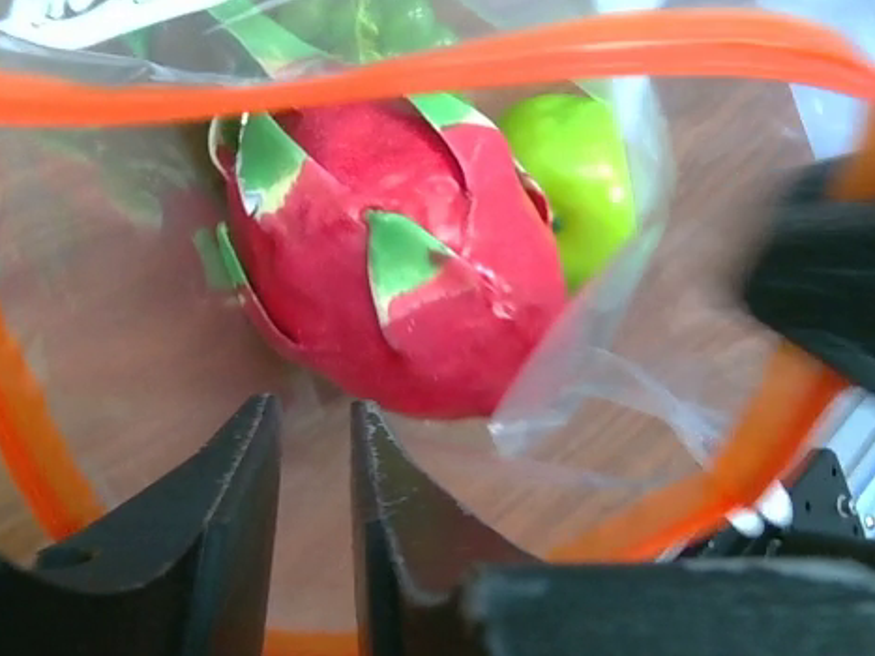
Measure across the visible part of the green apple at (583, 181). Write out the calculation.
Real size: about 6.4 cm
Endpoints: (547, 94), (613, 253)
Size in pixels = sqrt((613 - 547)^2 + (253 - 94)^2) = 172 px
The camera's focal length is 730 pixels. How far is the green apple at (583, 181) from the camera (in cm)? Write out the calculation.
Distance from the camera = focal length * real size / size in pixels = 730 * 6.4 / 172 = 27.2 cm
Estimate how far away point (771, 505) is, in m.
0.410
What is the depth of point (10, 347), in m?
0.215
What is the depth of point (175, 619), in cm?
7.2
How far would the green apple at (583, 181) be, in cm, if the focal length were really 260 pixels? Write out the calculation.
Distance from the camera = focal length * real size / size in pixels = 260 * 6.4 / 172 = 9.7 cm
